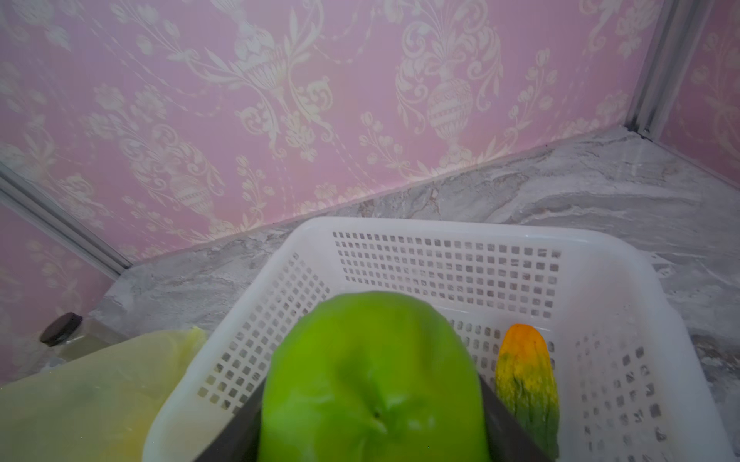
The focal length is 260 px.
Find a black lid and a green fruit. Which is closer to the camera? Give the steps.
Black lid: pixel (65, 324), depth: about 36.1 cm
Green fruit: pixel (374, 385), depth: about 6.6 cm
Comparison: 6.6 < 36.1
Closer: green fruit
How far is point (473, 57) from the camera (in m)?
0.412
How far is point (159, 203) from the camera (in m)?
0.580
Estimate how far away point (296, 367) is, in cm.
6.9
